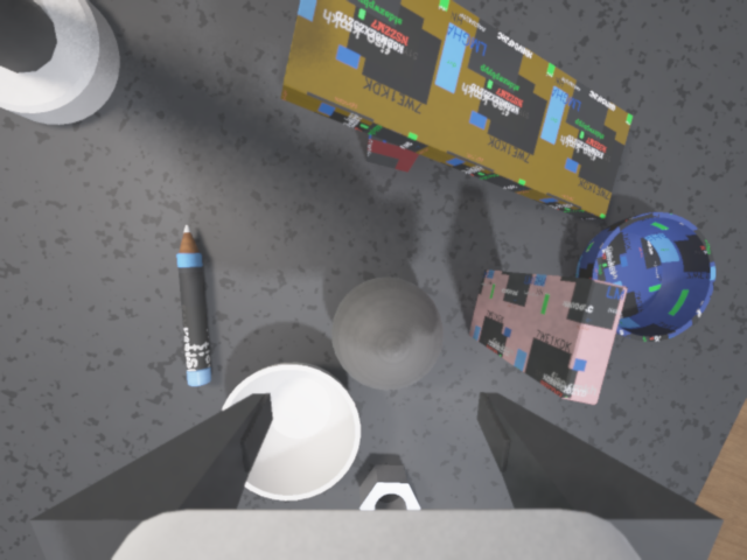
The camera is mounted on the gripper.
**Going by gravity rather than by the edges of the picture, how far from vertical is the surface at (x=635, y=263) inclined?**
~90 degrees

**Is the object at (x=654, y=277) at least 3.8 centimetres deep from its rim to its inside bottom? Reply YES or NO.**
NO

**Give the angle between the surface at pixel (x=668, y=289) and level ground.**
~59 degrees

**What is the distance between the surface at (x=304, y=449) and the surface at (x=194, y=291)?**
~13.9 centimetres

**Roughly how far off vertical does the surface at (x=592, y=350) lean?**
~90 degrees

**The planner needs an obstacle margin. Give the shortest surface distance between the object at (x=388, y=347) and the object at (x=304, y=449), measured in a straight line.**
~1.0 centimetres

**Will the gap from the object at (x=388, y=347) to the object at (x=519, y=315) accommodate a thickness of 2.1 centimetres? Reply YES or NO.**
YES

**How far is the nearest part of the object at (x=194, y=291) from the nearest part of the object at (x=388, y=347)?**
~9.4 centimetres

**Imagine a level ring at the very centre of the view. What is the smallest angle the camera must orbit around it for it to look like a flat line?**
~85 degrees

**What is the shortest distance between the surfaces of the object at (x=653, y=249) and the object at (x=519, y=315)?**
~4.8 centimetres

